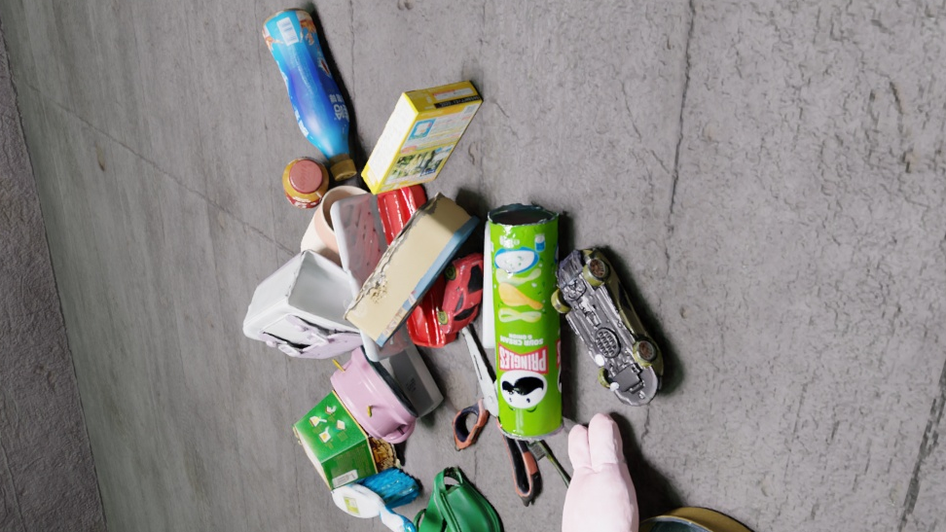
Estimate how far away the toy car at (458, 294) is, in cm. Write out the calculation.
Opposite edges: (468, 254), (456, 333)
Actual span across the line of sight ~ 9.0 cm
Span in the image = sqrt((468 - 456)**2 + (333 - 254)**2) = 80 px
Focal length ~ 890 px
Distance from the camera = focal length * actual span / span in the image = 890 * 9.0 / 80 = 100.1 cm
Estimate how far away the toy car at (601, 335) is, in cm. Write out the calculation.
Opposite edges: (565, 257), (652, 400)
Actual span across the line of sight ~ 15.6 cm
Span in the image = sqrt((652 - 565)**2 + (400 - 257)**2) = 167 px
Distance from the camera = focal length * actual span / span in the image = 890 * 15.6 / 167 = 83.1 cm
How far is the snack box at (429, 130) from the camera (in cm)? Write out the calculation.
Opposite edges: (451, 83), (384, 191)
Actual span across the line of sight ~ 13.6 cm
Span in the image = sqrt((451 - 384)**2 + (191 - 83)**2) = 127 px
Distance from the camera = focal length * actual span / span in the image = 890 * 13.6 / 127 = 95.3 cm
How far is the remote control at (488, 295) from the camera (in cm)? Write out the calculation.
Opposite edges: (486, 222), (489, 349)
Actual span across the line of sight ~ 13.7 cm
Span in the image = sqrt((489 - 486)**2 + (349 - 222)**2) = 127 px
Distance from the camera = focal length * actual span / span in the image = 890 * 13.7 / 127 = 96.0 cm
